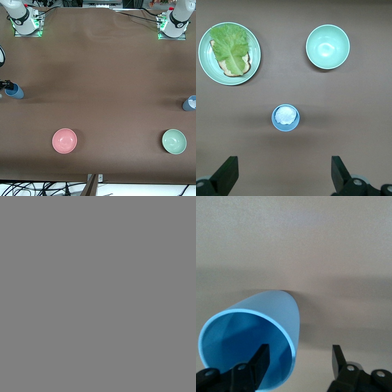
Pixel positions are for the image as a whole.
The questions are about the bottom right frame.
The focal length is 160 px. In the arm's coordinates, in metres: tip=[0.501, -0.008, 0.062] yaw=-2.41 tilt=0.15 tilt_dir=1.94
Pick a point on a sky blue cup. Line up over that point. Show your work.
Sky blue cup: at (254, 339)
Where the gripper would land: (306, 324)
Gap right in the picture ≈ -0.058 m
Gap up in the picture ≈ 0.003 m
Picture right, in the arm's axes = (cos(yaw), sin(yaw)) = (cos(-2.41), sin(-2.41)) = (-0.744, -0.668)
Picture up, in the arm's axes = (-sin(yaw), cos(yaw)) = (0.668, -0.744)
Move = gap right × picture right + gap up × picture up = -0.058 × (-0.744, -0.668) + 0.003 × (0.668, -0.744) = (0.045, 0.037) m
Target = tip + move = (0.501, -0.008) + (0.045, 0.037) = (0.546, 0.029) m
Length of the move = √(0.045² + 0.037²) = 0.058 m
Already lined up (within 0.02 m)? 0.058 ≥ 0.02, so no
